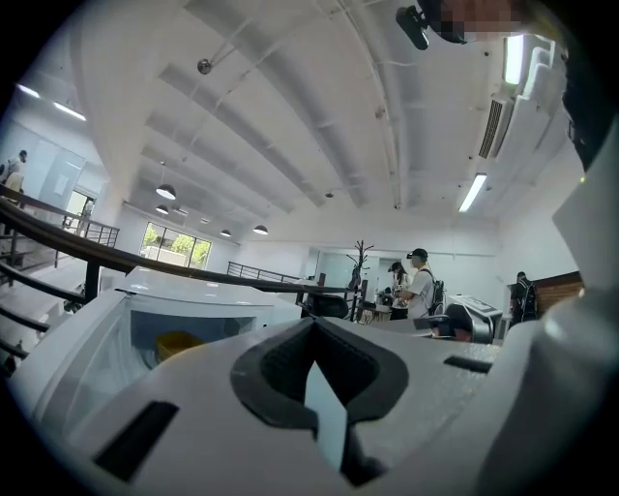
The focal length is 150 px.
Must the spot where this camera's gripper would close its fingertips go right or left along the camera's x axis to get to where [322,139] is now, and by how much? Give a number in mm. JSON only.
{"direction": "right", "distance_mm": 222}

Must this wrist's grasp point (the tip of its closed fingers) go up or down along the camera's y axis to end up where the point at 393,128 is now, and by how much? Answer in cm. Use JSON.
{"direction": "up", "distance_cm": 188.5}

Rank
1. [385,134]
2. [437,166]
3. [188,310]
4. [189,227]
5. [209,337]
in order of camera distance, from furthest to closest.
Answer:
[189,227] → [437,166] → [385,134] → [209,337] → [188,310]

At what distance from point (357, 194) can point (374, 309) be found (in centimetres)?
327.3

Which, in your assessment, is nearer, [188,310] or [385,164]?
[188,310]

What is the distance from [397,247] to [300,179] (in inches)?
137.69

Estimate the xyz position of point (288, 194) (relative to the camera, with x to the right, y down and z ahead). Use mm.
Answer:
(-792, -1862, 5005)

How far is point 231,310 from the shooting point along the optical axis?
0.301 metres

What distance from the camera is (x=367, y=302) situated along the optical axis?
8.577 ft

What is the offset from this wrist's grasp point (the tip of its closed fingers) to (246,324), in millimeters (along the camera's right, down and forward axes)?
(-190, 165, 255)

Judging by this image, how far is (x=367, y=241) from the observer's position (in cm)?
434.7

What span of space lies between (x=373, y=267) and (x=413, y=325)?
16.677ft

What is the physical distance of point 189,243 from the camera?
17.796 ft

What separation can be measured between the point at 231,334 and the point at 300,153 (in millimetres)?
3727

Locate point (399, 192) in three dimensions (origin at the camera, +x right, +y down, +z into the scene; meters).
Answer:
(2.204, -1.347, 3.189)

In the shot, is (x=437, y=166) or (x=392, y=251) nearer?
(x=437, y=166)

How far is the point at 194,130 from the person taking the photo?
2.401 metres

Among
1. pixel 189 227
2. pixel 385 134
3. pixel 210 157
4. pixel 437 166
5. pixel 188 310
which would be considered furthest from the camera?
pixel 189 227

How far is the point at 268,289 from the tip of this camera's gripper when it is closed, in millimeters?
1006

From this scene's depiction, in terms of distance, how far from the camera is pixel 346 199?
4688mm

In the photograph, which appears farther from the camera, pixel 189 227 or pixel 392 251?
pixel 189 227

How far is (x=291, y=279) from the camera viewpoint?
17.762ft

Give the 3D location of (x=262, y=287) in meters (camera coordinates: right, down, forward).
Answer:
(-0.339, 0.285, 0.978)

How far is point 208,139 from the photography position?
2765 mm

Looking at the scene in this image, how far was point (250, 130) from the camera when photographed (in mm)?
2583

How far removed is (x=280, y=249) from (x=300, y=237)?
3.229ft

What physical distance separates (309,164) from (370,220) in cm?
251.7
